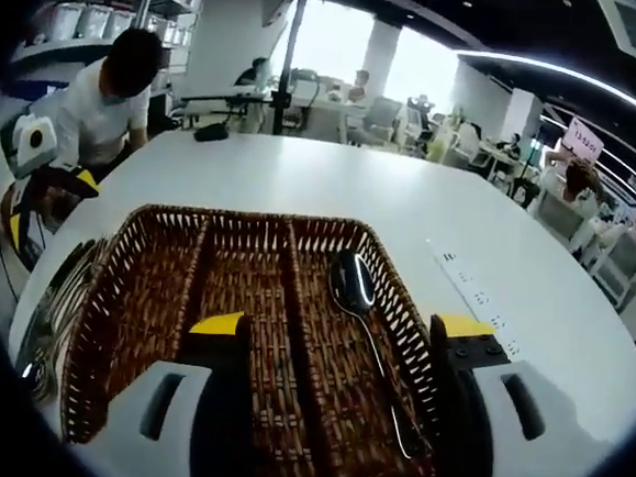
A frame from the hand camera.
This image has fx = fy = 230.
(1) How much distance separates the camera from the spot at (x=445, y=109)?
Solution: 369.8 centimeters.
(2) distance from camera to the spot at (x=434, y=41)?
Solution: 288.5 centimeters.
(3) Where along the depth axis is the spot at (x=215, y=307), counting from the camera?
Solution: 18.5 centimeters.
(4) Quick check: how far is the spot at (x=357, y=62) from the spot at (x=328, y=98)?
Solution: 230.2 centimeters.
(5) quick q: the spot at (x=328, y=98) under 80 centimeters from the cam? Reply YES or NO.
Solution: NO.
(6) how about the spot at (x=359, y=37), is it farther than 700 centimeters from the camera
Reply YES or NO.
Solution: NO.
